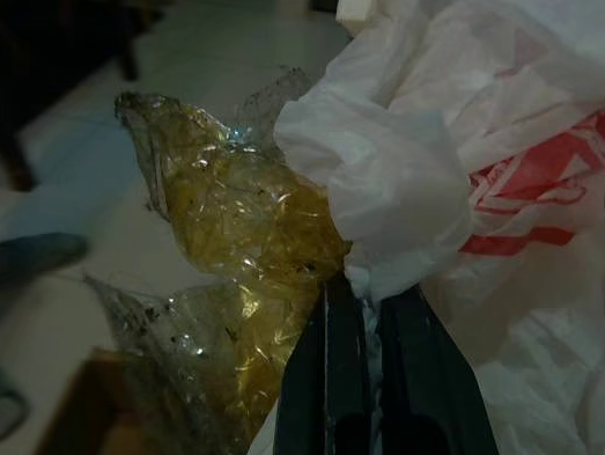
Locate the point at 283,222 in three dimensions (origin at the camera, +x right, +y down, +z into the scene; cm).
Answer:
(-0.4, -0.1, 10.4)

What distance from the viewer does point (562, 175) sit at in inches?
3.60

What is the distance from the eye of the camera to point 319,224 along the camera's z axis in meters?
0.10

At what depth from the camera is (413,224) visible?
81 millimetres

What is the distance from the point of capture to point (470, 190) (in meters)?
0.09

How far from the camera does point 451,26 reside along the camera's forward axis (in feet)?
0.35

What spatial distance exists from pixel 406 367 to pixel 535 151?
0.05 meters

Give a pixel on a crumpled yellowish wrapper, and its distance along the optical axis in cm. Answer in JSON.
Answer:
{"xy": [228, 228], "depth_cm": 11.2}

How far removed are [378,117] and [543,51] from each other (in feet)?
0.12

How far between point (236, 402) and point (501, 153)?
7.6 centimetres

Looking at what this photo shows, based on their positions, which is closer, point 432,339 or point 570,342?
point 432,339

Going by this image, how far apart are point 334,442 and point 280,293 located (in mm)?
42

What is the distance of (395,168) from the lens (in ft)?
0.27

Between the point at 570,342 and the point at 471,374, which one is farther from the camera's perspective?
the point at 570,342

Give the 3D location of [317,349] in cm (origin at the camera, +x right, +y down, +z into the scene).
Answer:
(0.3, 2.0, 7.8)

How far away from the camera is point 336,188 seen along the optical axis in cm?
8.4

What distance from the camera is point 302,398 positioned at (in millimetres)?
71
